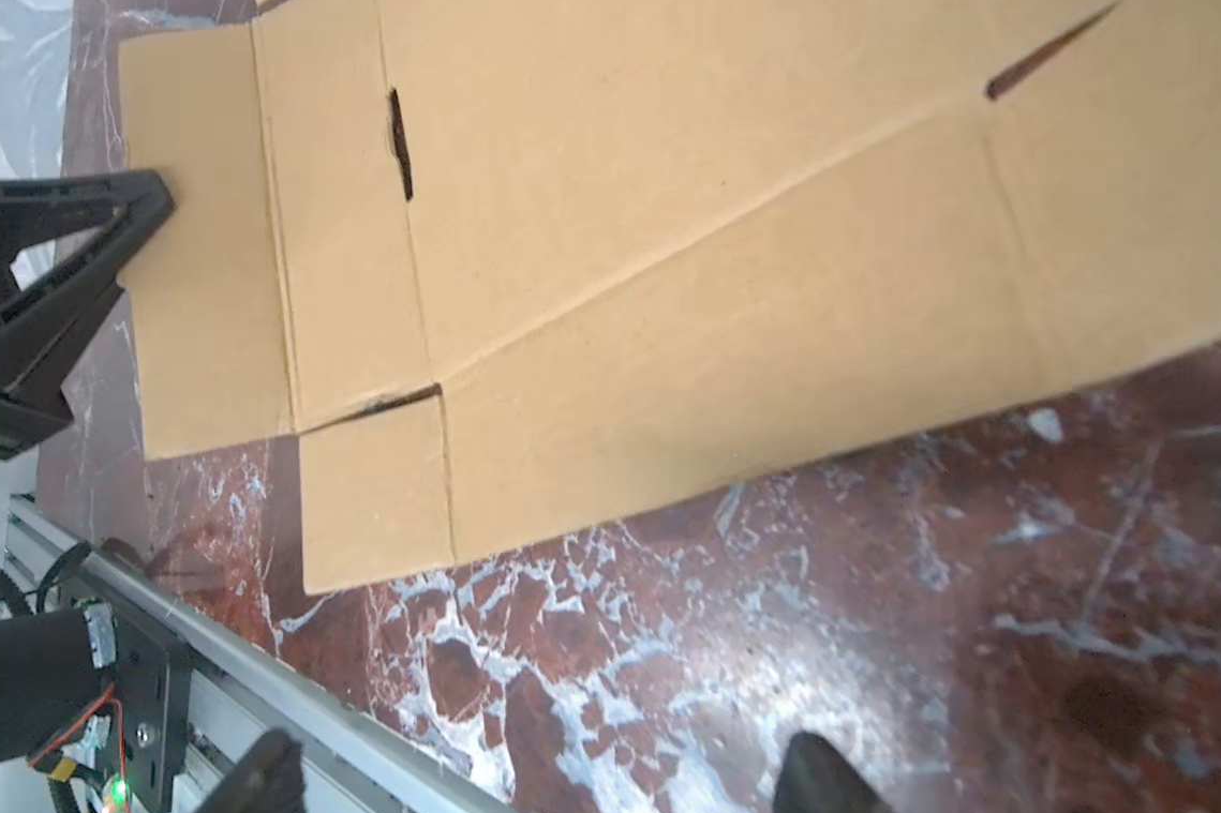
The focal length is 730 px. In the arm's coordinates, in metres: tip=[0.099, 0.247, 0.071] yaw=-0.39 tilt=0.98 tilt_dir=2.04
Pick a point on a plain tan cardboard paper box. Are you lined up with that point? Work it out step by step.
Plain tan cardboard paper box: at (625, 224)
Spot straight below the gripper: (770, 662)
Gap right in the image ≈ -0.031 m
Gap up in the image ≈ 0.084 m
Image right, in the arm's axes = (cos(yaw), sin(yaw)) = (cos(-0.39), sin(-0.39)) = (0.925, -0.380)
Image up, in the arm's axes = (-sin(yaw), cos(yaw)) = (0.380, 0.925)
Move = gap right · image right + gap up · image up = -0.031 · (0.925, -0.380) + 0.084 · (0.380, 0.925) = (0.003, 0.089) m
Goal = tip + move = (0.099, 0.247) + (0.003, 0.089) = (0.102, 0.336) m
Distance to move = √(0.003² + 0.089²) = 0.089 m
Lined up (within 0.02 m)? 0.089 ≥ 0.02, so no
